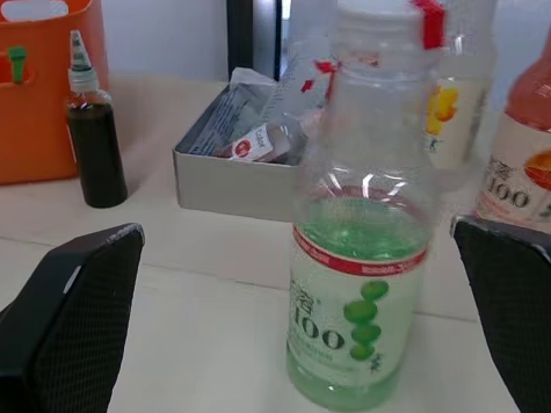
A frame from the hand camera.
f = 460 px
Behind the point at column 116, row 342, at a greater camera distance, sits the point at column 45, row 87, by 29 centimeters.
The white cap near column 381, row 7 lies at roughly 15 centimeters from the camera.
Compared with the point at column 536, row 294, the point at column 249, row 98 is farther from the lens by 41 centimeters.
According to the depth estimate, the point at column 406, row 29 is 15 centimeters from the camera.
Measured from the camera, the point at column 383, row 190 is 18 centimeters away.
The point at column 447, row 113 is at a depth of 39 centimeters.
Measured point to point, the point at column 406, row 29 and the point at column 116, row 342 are 13 centimeters apart.
